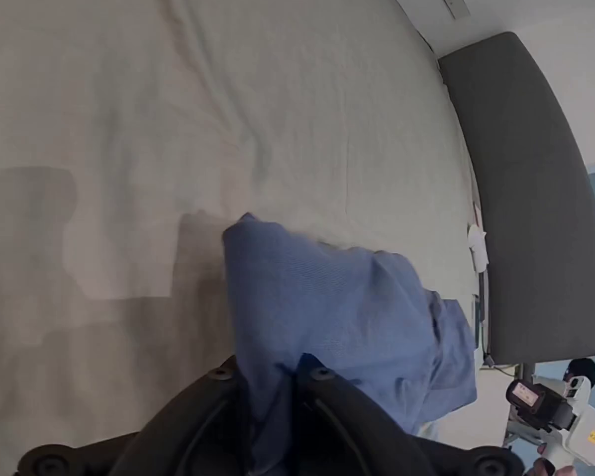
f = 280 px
Tell me the distance from the camera to the point at column 42, row 161. approximately 7.1 centimetres
Tell me the distance from the camera to the point at column 282, row 136. approximately 17.0 centimetres
Tell me the distance from the camera to the point at column 134, row 203. approximately 9.8 centimetres
Tell me the distance from the camera to the point at column 331, row 161. approximately 20.8 centimetres
Tell me the distance from the camera to the point at column 346, row 26. approximately 31.3 centimetres
Tell me the distance from the camera to the point at column 168, row 155. approximately 11.1 centimetres
Compute the norm of the vector from the point at column 331, row 161 to the point at column 282, row 136. approximately 5.2 centimetres
